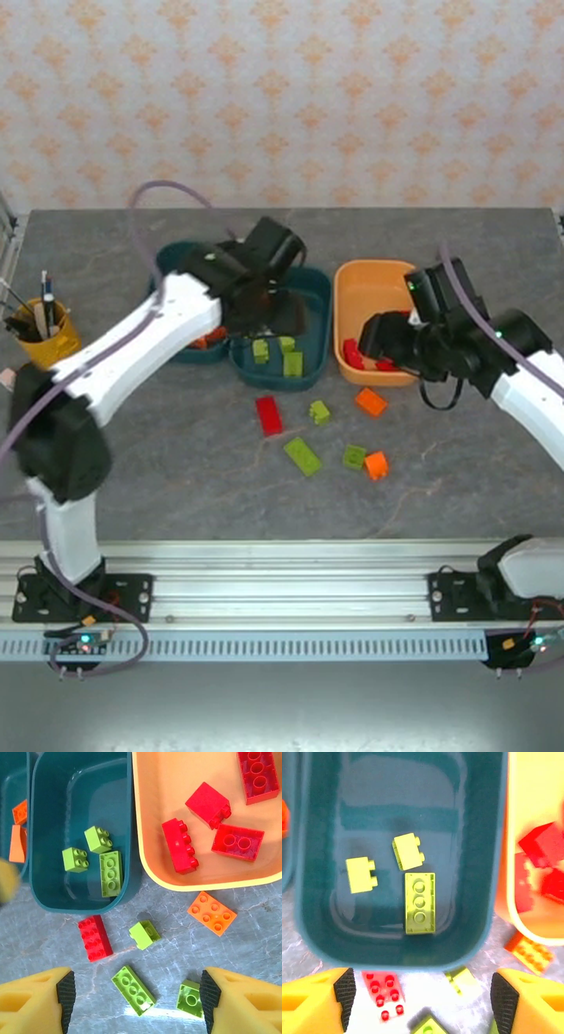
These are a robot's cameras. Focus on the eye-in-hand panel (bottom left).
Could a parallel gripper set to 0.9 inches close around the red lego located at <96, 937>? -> No.
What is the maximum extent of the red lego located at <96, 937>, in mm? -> 62 millimeters.
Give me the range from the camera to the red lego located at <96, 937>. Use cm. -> 33.5 centimeters.
